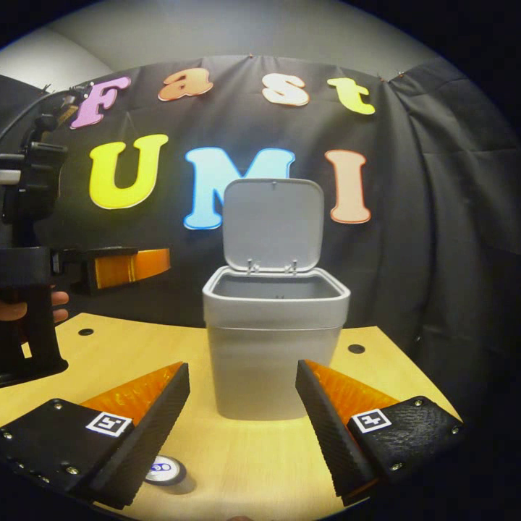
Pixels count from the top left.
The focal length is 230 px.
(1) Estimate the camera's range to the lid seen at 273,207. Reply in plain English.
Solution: It's 17.5 inches away.
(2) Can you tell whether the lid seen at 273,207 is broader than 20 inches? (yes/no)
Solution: No.
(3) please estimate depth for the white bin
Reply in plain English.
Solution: I'd say 10.6 inches.
